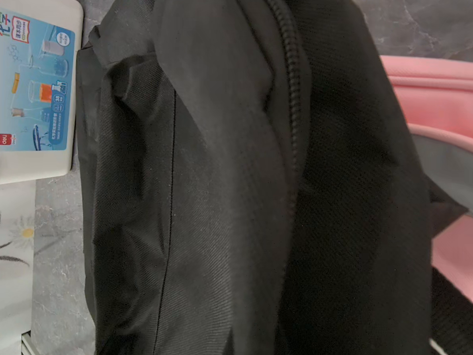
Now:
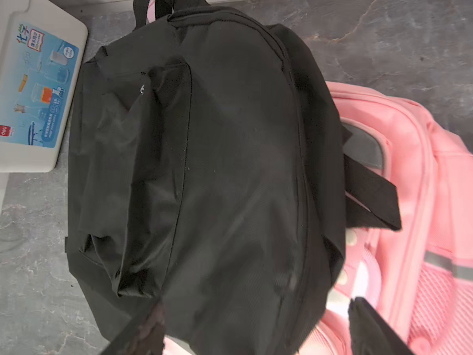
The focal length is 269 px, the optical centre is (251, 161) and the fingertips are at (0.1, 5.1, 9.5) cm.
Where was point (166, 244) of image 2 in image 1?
[152, 313]
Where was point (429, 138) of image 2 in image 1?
out of view
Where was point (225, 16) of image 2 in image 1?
out of view
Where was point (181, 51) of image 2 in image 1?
[150, 31]
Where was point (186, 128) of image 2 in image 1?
[171, 151]
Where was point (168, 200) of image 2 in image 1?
[155, 252]
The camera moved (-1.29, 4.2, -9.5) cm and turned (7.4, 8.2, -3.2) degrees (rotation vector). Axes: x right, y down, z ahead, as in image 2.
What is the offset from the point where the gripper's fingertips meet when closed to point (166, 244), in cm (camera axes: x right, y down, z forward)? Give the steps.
Match in image 1: (152, 313)
Lens distortion: small
Corrected for the turn = (152, 313) rotated by (-7.4, -8.2, 3.2) degrees = (83, 368)
Shift in y = 368 - 244 = 124 px
Pixels from centre = 368 - 161 = 207 px
Depth = (focal length * move down - pixels from centre * move ahead) / shift = (269 * 4.2 - 207 * (-9.5)) / 124 = (1129.8 - (-1966.5)) / 124 = 3096.3 / 124 = 25.0 cm
Right of the camera: about -7.9 cm
Down from the camera: about 7.2 cm
From the fingertips = (right, down, depth) - fingertips = (-7.9, 7.2, 25.0) - (0.1, 5.1, 9.5) = (-8.0, 2.1, 15.5) cm
Is that point where the fingertips would close? no
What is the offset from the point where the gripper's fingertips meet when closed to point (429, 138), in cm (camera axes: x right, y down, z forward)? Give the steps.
Match in image 1: out of view, so can't triangulate
Depth: about 20.4 cm
Right of the camera = (x - centre x) * depth / focal length = (429 - 251) * 20.4 / 269 = 13.5 cm
Down from the camera = (y - centre y) * depth / focal length = (138 - 161) * 20.4 / 269 = -1.7 cm
From the fingertips = (right, down, depth) - fingertips = (13.5, -1.7, 20.4) - (0.1, 5.1, 9.5) = (13.4, -6.8, 10.9) cm
Is that point where the fingertips would close? no
